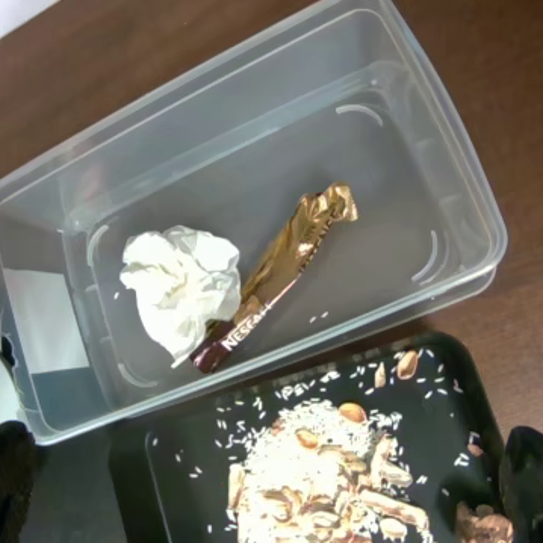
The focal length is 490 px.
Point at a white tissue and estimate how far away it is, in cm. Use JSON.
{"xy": [180, 273], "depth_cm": 35.5}
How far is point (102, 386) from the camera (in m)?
0.40
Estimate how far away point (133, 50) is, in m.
0.45
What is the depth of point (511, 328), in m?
0.33
